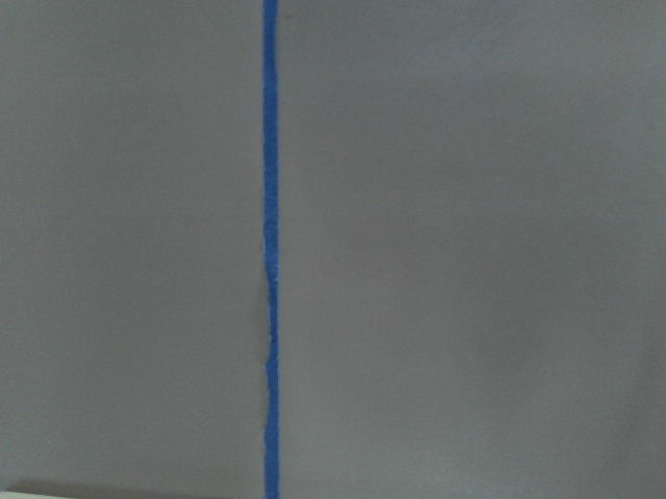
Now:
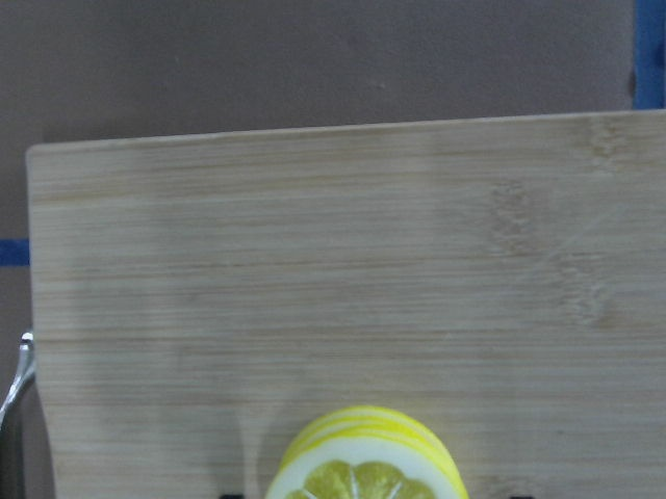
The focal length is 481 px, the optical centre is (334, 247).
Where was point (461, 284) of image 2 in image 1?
out of view
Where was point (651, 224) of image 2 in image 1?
out of view
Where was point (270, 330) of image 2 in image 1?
out of view
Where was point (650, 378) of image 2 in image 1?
out of view
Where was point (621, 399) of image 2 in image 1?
out of view
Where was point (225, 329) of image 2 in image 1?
out of view
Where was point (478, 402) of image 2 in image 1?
out of view
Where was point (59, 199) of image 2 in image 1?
out of view
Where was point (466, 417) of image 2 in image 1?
out of view
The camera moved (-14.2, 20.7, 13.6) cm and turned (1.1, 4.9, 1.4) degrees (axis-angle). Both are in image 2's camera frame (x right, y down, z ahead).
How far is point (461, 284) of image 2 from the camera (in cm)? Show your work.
In image 1: out of view, so can't triangulate
Estimated depth ≈ 15.6 cm
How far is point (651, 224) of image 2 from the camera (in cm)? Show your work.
In image 1: out of view, so can't triangulate
Estimated depth ≈ 15.1 cm
